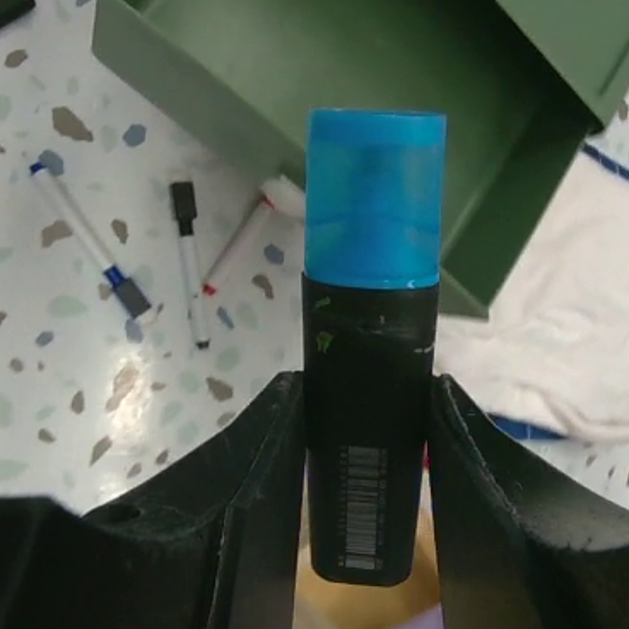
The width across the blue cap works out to 2.4 centimeters.
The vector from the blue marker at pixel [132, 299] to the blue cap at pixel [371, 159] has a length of 31.9 centimeters.
